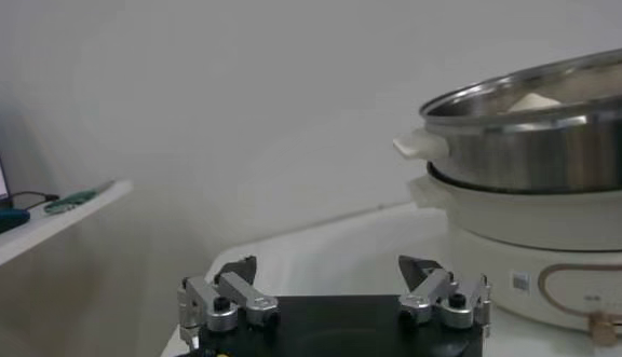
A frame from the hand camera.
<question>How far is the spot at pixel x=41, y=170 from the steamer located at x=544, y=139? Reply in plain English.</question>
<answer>Between the spot at pixel x=41, y=170 and the steamer located at x=544, y=139, the distance is 887 mm.</answer>
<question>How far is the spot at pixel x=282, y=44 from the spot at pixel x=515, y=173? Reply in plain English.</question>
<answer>Between the spot at pixel x=282, y=44 and the spot at pixel x=515, y=173, the distance is 491 mm.</answer>
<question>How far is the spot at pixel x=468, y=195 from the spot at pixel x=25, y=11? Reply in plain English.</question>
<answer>Between the spot at pixel x=468, y=195 and the spot at pixel x=25, y=11, the distance is 828 mm.</answer>
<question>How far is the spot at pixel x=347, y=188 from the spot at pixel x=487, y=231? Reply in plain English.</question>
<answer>Between the spot at pixel x=347, y=188 and the spot at pixel x=487, y=231, the distance is 394 mm.</answer>
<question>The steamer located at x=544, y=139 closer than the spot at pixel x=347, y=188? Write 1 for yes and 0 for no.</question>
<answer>1</answer>
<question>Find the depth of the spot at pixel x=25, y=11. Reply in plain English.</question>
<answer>From the viewpoint of this photo, the spot at pixel x=25, y=11 is 659 mm away.</answer>
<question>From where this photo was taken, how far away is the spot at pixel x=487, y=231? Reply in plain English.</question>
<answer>The range from the camera to the spot at pixel x=487, y=231 is 353 mm.</answer>
